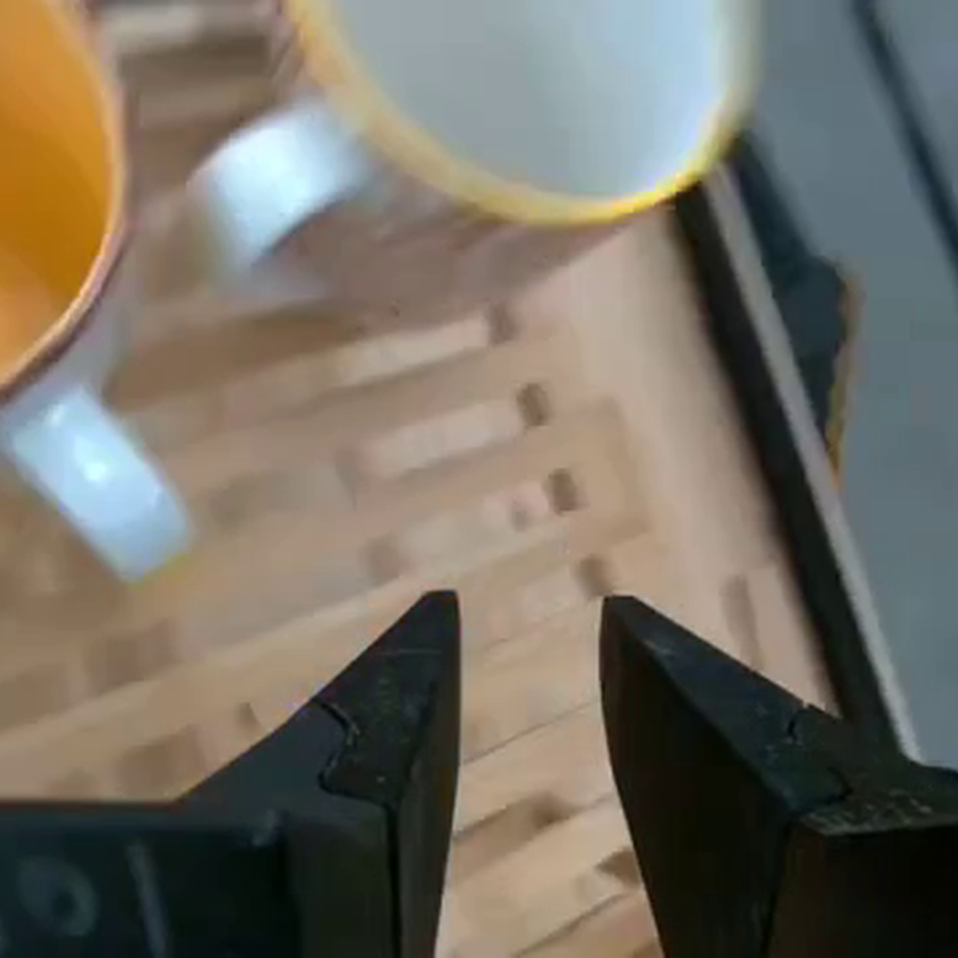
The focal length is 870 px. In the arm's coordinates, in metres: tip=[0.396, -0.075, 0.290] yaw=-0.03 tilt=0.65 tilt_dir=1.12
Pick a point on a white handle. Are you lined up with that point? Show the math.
White handle: at (73, 451)
Spot straight below the gripper: (349, 654)
Gap right in the picture ~ -0.061 m
Gap up in the picture ~ 0.028 m
Picture right, in the arm's axes = (cos(yaw), sin(yaw)) = (cos(-0.03), sin(-0.03)) = (1.000, -0.030)
Picture up, in the arm's axes = (-sin(yaw), cos(yaw)) = (0.030, 1.000)
Move = gap right * picture right + gap up * picture up = -0.061 * (1.000, -0.030) + 0.028 * (0.030, 1.000) = (-0.060, 0.030) m
Goal = tip + move = (0.396, -0.075) + (-0.060, 0.030) = (0.336, -0.045) m
Length of the move = sqrt((-0.060)**2 + 0.030**2) = 0.067 m
Lined up (within 0.02 m)? 0.067 >= 0.02, so no
